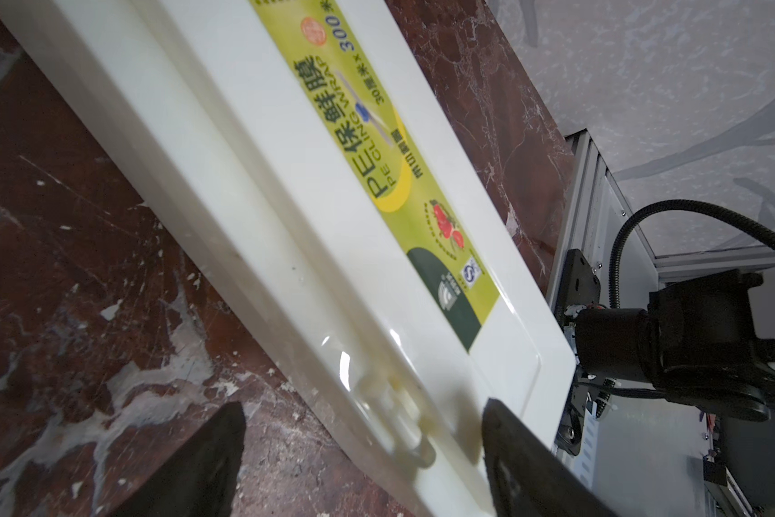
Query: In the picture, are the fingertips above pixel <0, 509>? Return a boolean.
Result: true
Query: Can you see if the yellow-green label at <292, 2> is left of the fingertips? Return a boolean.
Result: true
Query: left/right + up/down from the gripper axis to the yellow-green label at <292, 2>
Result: 21 mm left and 108 mm up
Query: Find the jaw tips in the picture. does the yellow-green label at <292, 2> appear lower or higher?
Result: higher
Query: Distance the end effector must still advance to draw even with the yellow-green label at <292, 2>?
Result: 53 mm
